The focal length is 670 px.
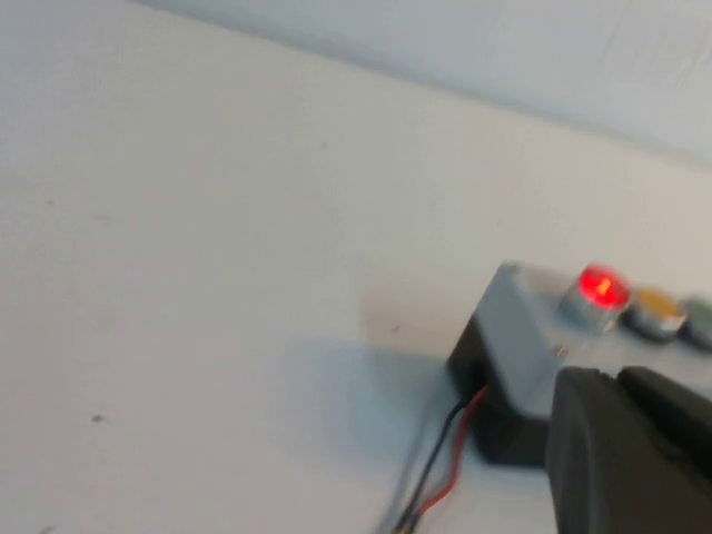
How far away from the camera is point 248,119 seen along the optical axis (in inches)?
22.53

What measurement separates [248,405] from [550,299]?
0.148 m

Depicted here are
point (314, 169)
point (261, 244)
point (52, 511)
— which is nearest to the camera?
point (52, 511)

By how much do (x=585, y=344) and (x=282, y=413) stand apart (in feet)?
0.458

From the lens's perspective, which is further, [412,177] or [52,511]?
[412,177]

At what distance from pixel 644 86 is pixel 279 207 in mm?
529

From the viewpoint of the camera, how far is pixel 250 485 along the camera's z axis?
10.76 inches

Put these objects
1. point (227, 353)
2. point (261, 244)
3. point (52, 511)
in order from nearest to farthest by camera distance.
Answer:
point (52, 511)
point (227, 353)
point (261, 244)

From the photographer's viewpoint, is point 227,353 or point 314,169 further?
point 314,169

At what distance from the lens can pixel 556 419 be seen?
0.378ft

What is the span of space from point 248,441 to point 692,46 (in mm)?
707

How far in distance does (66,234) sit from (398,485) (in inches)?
8.92

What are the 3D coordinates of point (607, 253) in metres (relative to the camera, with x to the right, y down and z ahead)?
(0.206, -0.018, 0.539)

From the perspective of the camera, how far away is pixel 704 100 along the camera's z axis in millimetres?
790

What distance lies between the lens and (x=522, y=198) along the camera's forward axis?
58.5 cm

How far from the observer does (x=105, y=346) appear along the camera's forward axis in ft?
1.026

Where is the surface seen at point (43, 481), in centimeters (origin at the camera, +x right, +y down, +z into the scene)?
(-11.1, 7.5, 24.8)

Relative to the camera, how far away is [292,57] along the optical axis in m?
0.739

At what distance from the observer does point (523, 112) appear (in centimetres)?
79.8

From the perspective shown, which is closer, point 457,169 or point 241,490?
point 241,490

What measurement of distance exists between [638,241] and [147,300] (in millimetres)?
418

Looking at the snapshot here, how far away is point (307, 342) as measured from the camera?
13.93 inches

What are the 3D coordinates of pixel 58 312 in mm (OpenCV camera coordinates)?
(-138, 17, 323)
